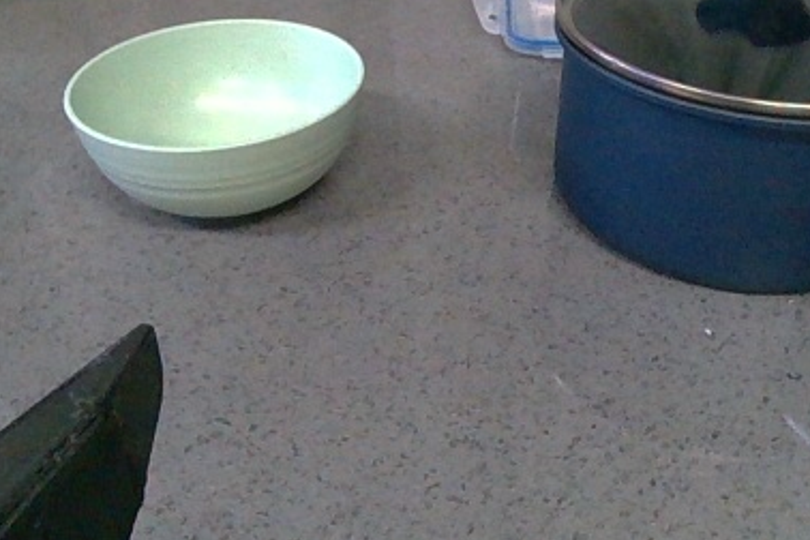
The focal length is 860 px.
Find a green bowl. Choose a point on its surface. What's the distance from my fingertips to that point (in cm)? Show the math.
Where the fingertips would meet: pixel (492, 350), depth ~ 10.0 cm
Green bowl: pixel (217, 116), depth ~ 44.3 cm
Forward = object depth - fingertip depth = 44.3 - 10.0 = 34.3 cm
Right of the fingertips ~ -11.6 cm
Down from the fingertips ~ -4.4 cm
Total distance = sqrt(forward**2 + right**2 + down**2) = sqrt(34.3**2 + (-11.6)**2 + (-4.4)**2) = 36.5 cm
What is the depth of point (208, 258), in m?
0.37
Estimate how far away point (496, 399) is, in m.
0.30
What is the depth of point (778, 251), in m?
0.33
